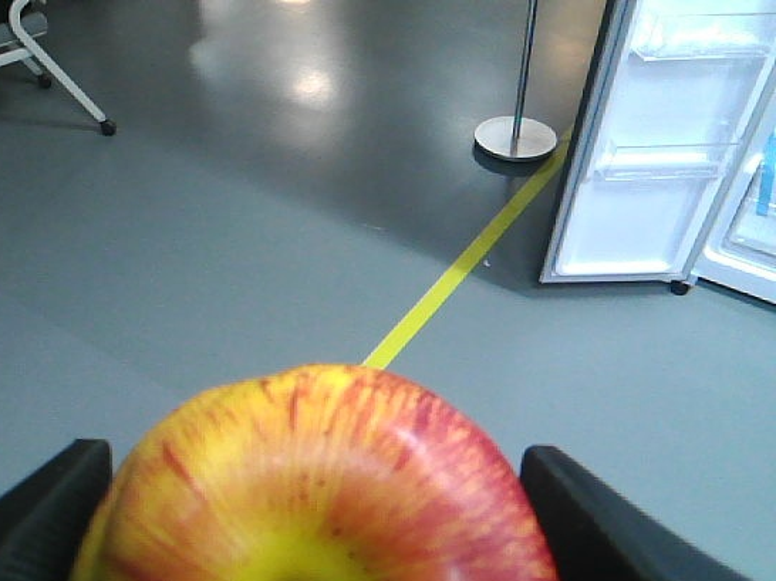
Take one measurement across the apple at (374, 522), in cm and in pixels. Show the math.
True size ≈ 6.0 cm
Edge pixels: (93, 522), (537, 522)
Size in the image = 537 - 93 = 444 px
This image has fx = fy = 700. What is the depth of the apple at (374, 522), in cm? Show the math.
Distance from the camera = focal length · true size / size in the image = 700 · 6.0 / 444 = 9.5 cm
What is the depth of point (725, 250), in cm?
182.6
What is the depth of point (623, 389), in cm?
162.0
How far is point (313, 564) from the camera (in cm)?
8.9
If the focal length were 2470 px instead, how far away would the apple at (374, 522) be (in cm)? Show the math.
Distance from the camera = focal length · true size / size in the image = 2470 · 6.0 / 444 = 33.4 cm
